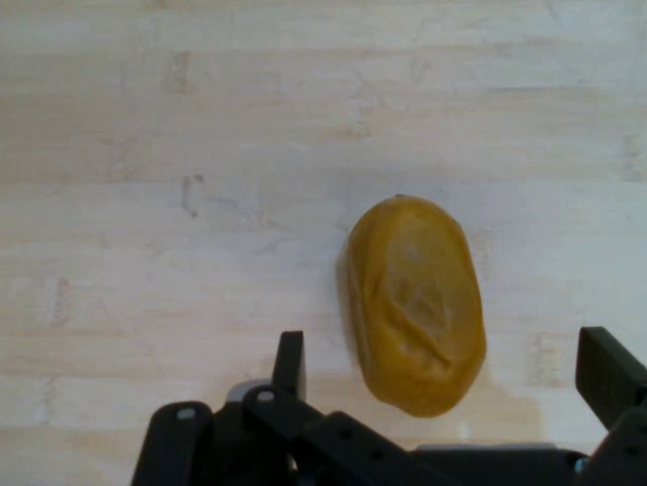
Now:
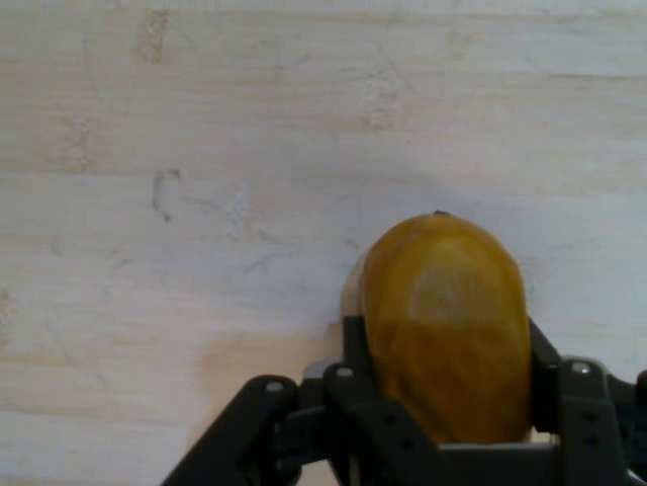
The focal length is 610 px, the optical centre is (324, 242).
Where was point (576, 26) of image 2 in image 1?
[510, 51]
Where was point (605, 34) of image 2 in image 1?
[533, 56]
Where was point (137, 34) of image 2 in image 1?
[164, 72]
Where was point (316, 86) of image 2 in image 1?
[309, 106]
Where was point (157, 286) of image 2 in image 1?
[188, 268]
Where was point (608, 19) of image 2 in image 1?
[534, 44]
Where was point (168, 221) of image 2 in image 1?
[195, 216]
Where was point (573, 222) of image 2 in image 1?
[516, 201]
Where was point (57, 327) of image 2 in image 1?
[108, 305]
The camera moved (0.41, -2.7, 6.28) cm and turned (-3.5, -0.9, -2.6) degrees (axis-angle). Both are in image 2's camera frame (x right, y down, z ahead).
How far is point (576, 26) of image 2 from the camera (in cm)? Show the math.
Match in image 1: (510, 51)
Lens distortion: small
Corrected for the turn = (510, 51) rotated by (3.5, 0.9, 2.6) degrees = (534, 17)
Disparity in x = 534 - 576 = -42 px
Pixels from centre = 534 - 324 = 210 px
Depth = (focal length * move right - pixels from centre * move ahead) / disparity = (610 * 0.41 - 210 * 6.28) / (-42) = (250.1 - 1318.8) / (-42) = -1068.7 / (-42) = 25.4 cm
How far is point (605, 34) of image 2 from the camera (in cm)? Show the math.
Match in image 1: (533, 56)
Lens distortion: small
Corrected for the turn = (533, 56) rotated by (3.5, 0.9, 2.6) degrees = (557, 24)
Disparity in x = 557 - 605 = -48 px
Pixels from centre = 557 - 324 = 233 px
Depth = (focal length * move right - pixels from centre * move ahead) / disparity = (610 * 0.41 - 233 * 6.28) / (-48) = (250.1 - 1463.24) / (-48) = -1213.14 / (-48) = 25.3 cm
